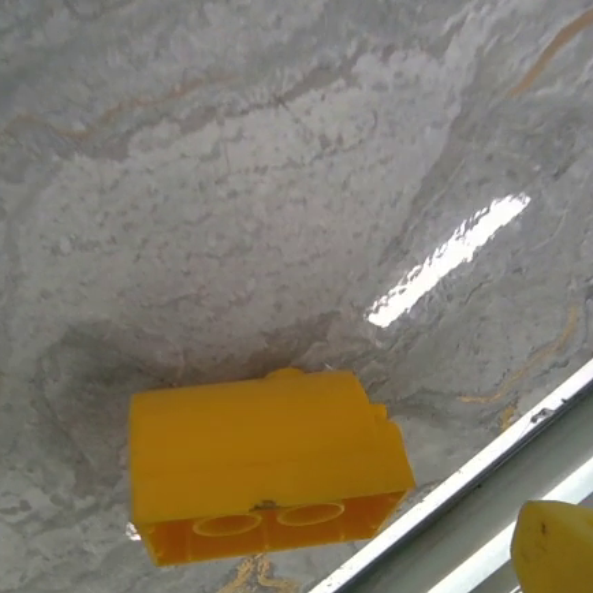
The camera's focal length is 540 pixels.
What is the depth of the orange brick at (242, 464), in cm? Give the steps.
Actual size ≈ 4.8 cm
Opposite edges: (130, 480), (403, 443)
Apparent size = sqrt((403 - 130)^2 + (480 - 443)^2) = 275 px
Distance = focal length * actual size / apparent size = 540 * 4.8 / 275 = 9.4 cm
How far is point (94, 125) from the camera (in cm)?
10.8
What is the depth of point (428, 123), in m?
0.114
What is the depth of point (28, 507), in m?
0.121
